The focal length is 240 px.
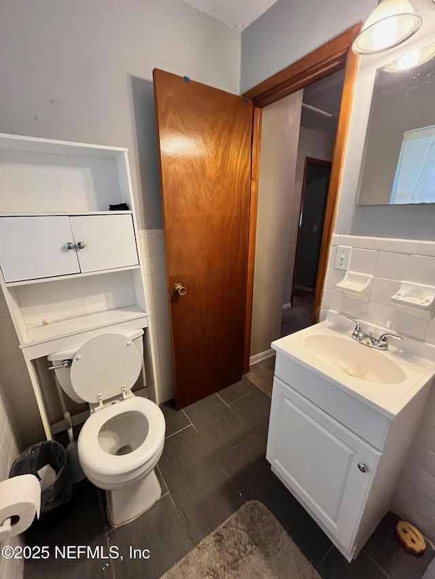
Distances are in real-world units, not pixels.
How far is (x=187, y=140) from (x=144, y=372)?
4.92 ft

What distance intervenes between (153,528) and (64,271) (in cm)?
126

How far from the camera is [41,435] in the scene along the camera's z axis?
56.2 inches

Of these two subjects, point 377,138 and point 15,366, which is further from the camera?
point 15,366

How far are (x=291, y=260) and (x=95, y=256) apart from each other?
110 inches

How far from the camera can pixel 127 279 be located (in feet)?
4.88

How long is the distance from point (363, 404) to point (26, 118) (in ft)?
5.89

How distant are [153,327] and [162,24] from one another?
66.8 inches

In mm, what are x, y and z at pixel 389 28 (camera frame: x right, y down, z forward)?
(599, -914, 836)

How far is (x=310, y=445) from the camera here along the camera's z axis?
1.02 meters

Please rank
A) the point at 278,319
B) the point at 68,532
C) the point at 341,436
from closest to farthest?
1. the point at 341,436
2. the point at 68,532
3. the point at 278,319

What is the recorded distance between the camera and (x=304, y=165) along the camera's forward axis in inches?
120

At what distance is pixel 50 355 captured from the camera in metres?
1.17

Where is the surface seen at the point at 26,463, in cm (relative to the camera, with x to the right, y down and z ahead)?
(-92, 83, 115)

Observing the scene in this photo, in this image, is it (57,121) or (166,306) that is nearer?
(57,121)

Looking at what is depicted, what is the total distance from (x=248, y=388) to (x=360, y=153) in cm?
173

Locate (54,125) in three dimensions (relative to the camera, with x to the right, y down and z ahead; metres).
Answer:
(-0.77, -0.78, 1.14)

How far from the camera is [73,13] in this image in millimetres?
1062

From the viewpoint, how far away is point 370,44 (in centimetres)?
88

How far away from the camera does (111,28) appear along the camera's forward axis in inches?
45.2

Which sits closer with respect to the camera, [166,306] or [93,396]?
[93,396]

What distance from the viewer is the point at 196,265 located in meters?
1.54

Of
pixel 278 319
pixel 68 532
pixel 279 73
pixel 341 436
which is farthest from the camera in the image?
pixel 278 319
